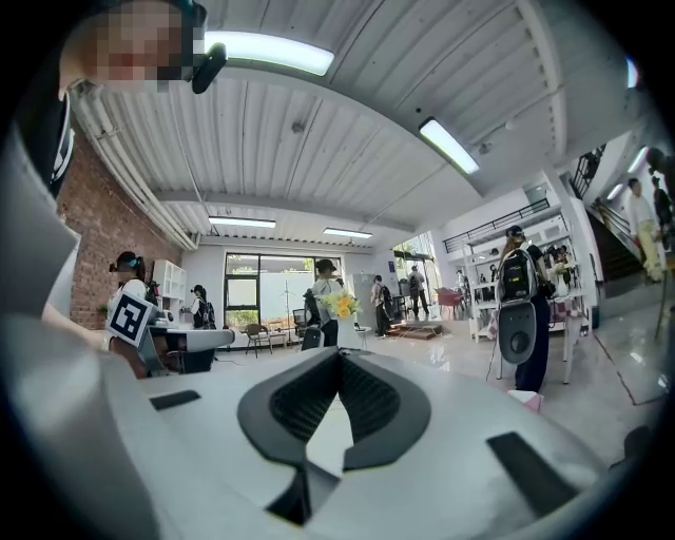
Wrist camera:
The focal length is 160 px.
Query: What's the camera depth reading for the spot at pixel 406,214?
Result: 3.6 m.
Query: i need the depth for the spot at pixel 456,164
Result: 1.9 m.
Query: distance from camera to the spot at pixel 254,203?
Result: 2.5 m.
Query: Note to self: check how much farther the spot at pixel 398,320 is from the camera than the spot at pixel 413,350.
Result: 2.3 m.
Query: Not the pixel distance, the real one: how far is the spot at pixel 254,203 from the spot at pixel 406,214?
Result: 3.3 m.
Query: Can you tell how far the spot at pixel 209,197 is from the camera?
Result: 2.1 m.
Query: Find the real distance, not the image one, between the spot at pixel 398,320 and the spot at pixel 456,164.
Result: 4.6 m.
